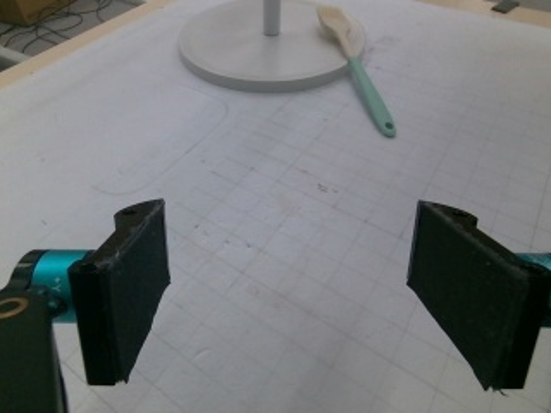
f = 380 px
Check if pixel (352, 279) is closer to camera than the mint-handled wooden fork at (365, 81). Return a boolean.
true
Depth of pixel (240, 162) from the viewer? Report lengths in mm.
approx. 293 millimeters
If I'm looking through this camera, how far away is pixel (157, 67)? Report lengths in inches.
approx. 15.3 inches
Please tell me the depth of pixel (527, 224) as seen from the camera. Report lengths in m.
approx. 0.258 meters
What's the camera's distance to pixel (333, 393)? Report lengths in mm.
approx. 185 millimeters
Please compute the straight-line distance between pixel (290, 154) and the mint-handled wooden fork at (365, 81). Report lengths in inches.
approx. 4.5 inches
